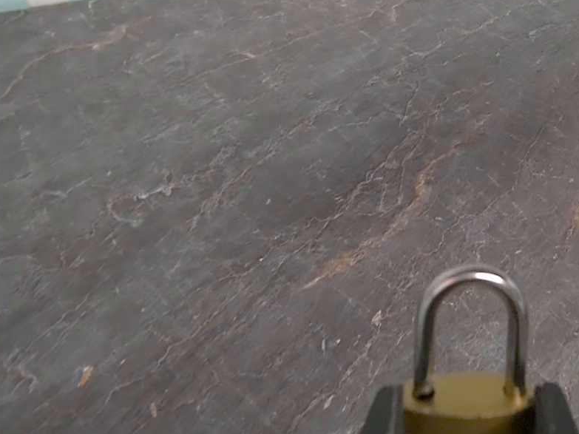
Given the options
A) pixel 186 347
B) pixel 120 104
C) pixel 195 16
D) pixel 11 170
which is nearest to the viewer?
pixel 186 347

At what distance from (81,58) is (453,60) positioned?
11.73 inches

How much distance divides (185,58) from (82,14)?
4.30 inches

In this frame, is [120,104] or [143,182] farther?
[120,104]

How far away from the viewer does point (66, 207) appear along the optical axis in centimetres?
36.6

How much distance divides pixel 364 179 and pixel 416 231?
2.15 inches

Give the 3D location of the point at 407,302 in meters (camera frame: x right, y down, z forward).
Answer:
(0.069, 0.046, 0.292)

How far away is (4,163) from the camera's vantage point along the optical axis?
393mm

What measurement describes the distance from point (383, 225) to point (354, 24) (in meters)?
0.217

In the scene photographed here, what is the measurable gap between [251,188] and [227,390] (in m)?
0.121

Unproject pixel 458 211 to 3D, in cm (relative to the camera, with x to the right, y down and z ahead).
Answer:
(11.1, -0.2, 32.1)

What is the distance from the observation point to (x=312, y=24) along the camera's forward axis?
458mm

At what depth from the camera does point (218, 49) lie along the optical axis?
0.447m

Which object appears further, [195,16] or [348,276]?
[195,16]

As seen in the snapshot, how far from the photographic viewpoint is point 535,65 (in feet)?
1.305

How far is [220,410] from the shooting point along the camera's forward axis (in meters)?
0.279

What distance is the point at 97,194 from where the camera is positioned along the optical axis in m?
0.369

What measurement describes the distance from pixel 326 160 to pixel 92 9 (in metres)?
0.266

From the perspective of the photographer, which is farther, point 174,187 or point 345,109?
point 345,109

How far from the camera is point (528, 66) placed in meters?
0.399

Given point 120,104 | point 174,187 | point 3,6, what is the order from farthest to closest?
point 3,6 > point 120,104 > point 174,187

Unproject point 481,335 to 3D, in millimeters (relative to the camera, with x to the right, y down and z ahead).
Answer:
(107, 64, 273)

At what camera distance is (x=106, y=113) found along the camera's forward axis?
413 millimetres
